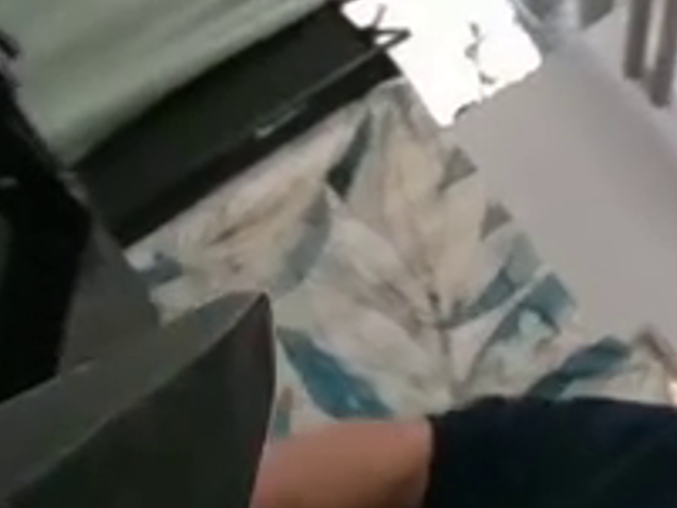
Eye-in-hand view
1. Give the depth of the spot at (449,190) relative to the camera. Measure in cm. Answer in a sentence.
That's 221 centimetres.
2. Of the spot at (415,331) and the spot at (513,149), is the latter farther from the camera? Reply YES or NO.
YES
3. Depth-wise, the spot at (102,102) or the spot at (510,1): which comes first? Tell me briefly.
Looks like the spot at (102,102).
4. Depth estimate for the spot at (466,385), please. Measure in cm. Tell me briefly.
214 centimetres from the camera.
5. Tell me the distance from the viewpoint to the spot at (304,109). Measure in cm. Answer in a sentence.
It's about 227 centimetres away.
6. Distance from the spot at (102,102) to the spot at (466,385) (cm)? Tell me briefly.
approx 96 centimetres
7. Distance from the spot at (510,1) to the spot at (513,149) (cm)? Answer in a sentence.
The distance is about 77 centimetres.
